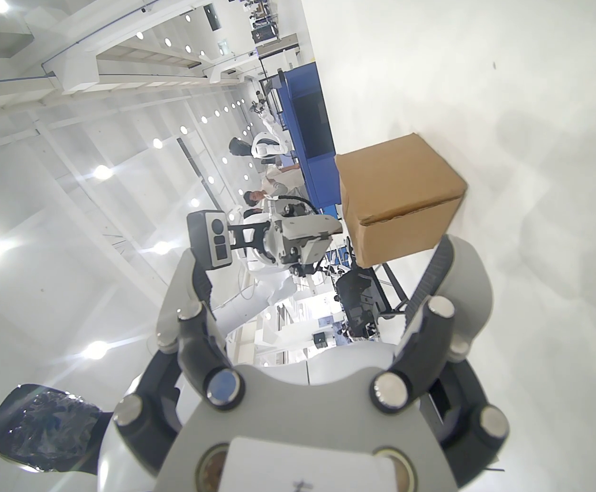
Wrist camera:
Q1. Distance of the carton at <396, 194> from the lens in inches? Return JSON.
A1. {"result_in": 6.5}

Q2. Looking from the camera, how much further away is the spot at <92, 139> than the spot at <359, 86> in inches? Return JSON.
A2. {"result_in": 141.0}

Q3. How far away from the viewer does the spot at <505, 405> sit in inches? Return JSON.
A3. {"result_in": 7.2}

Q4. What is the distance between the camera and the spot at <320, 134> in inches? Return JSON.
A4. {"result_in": 42.3}

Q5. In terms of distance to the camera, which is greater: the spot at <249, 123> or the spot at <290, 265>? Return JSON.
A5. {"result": "spot at <249, 123>"}

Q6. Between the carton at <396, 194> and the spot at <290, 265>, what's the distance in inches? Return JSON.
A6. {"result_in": 5.8}

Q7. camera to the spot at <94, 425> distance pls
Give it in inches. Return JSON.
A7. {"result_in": 18.4}

